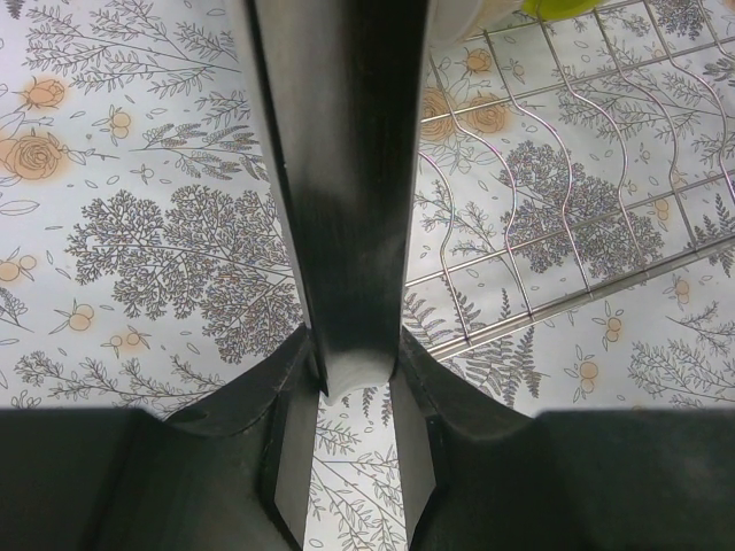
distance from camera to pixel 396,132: 6 centimeters
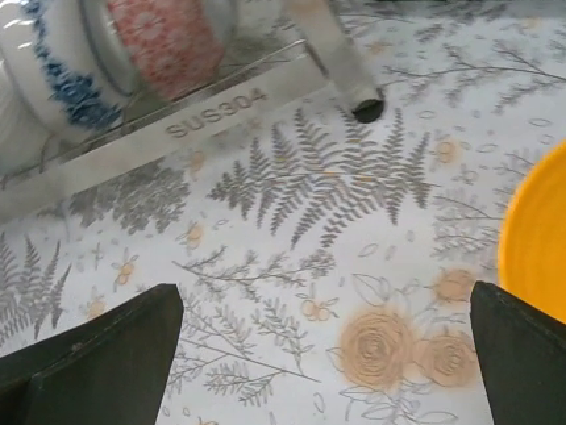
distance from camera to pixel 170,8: 29 centimeters
